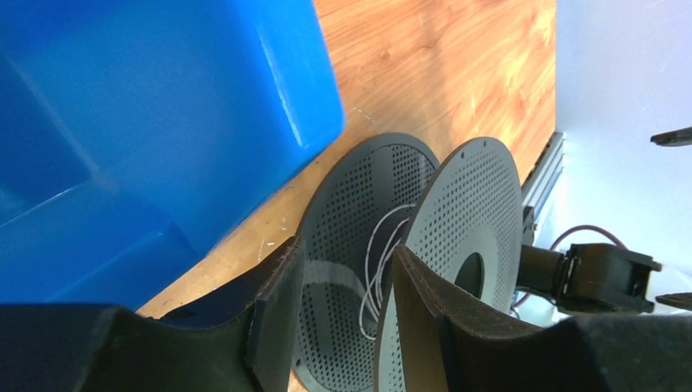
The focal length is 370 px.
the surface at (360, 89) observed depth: 22.7 centimeters
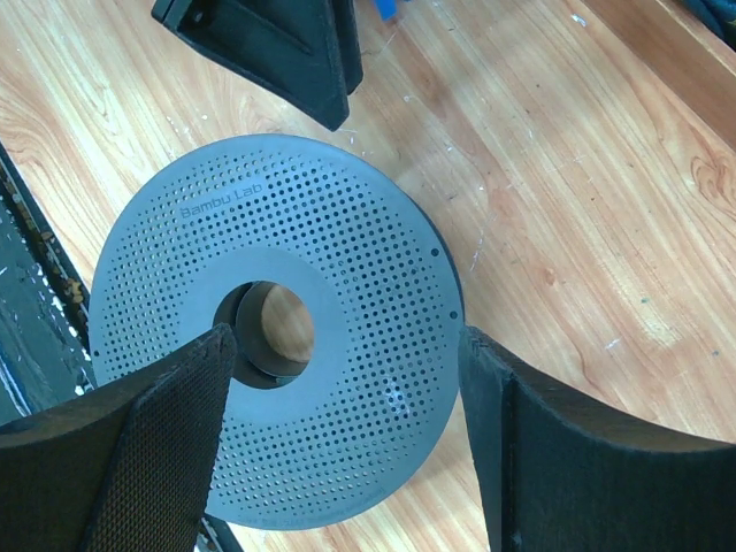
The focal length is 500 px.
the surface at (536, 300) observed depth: 28.5 centimeters
